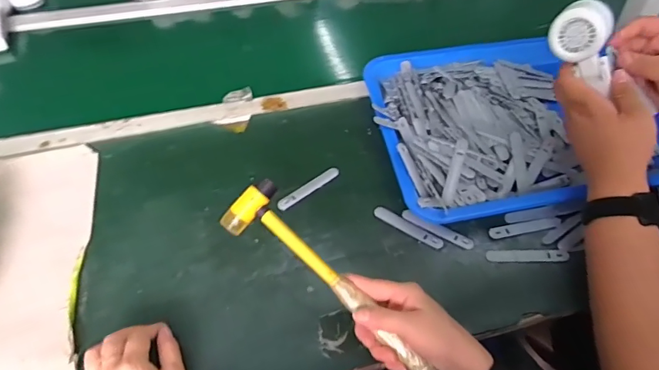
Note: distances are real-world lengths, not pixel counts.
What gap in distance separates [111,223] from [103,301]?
0.109 metres

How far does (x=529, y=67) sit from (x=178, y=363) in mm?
675

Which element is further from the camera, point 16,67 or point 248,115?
point 16,67

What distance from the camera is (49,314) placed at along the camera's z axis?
0.500 meters

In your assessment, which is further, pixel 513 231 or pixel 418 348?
pixel 513 231

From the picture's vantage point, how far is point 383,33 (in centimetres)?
105.1

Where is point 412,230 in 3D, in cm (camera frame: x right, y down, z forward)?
(10.5, 5.7, 55.3)

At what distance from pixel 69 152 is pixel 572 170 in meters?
0.694

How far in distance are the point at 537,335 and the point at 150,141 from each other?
3.366 feet

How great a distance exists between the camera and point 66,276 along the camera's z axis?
532mm

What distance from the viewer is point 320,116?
681mm

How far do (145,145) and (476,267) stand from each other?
1.568ft

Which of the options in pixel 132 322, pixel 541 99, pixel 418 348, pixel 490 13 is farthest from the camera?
pixel 490 13

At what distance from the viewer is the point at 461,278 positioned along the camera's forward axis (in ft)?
1.688

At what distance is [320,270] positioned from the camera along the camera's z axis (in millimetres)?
446

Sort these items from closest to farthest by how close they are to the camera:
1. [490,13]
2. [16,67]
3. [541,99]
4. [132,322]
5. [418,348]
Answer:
[418,348] → [132,322] → [541,99] → [16,67] → [490,13]

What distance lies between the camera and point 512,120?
632mm

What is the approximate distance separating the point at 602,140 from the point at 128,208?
0.569 meters

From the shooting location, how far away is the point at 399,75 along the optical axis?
0.693 m

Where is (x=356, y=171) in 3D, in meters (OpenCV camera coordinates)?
(0.039, -0.018, 0.624)

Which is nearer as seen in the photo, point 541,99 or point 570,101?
point 570,101

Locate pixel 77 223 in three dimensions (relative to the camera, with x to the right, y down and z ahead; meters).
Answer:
(-0.309, 0.048, 0.580)

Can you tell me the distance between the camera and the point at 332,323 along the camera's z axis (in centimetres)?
48.2
